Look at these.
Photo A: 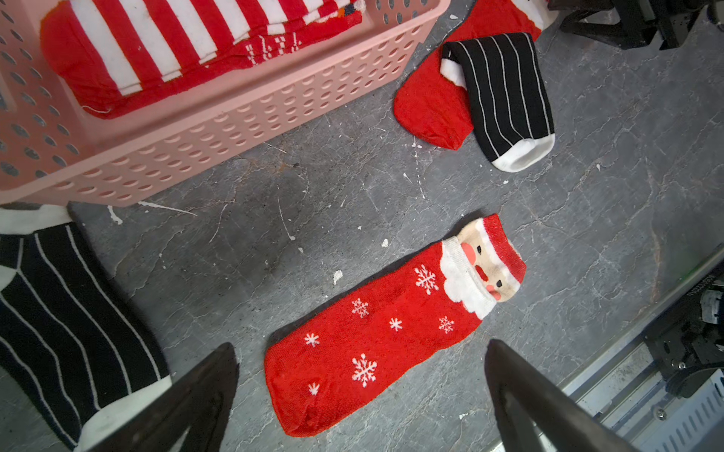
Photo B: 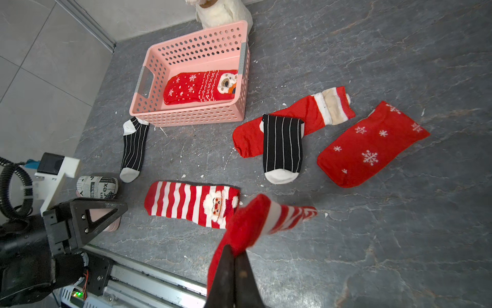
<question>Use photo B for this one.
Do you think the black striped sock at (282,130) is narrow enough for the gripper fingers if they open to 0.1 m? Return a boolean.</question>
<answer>true</answer>
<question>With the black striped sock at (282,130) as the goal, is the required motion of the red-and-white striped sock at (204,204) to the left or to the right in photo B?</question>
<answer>right</answer>
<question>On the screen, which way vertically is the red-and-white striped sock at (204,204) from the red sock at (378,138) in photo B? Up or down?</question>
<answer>down</answer>
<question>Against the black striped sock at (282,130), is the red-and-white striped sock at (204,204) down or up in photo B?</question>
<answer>down</answer>
